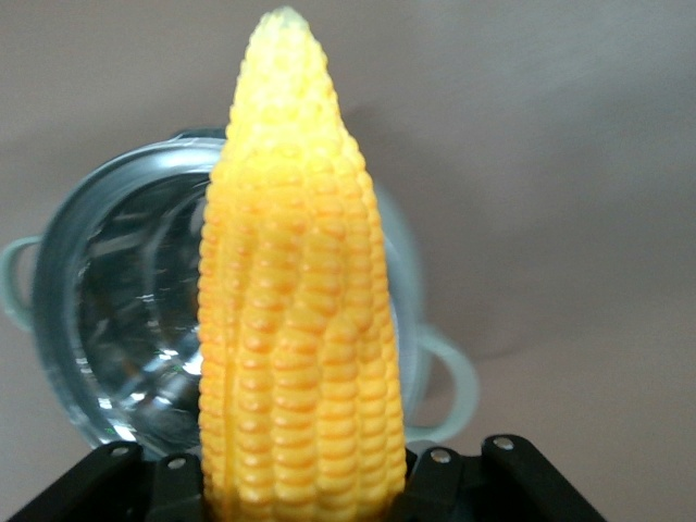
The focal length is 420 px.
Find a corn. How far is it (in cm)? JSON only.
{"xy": [302, 418], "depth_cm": 8.7}
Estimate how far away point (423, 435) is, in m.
0.127
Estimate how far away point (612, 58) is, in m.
0.295
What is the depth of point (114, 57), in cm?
34.9
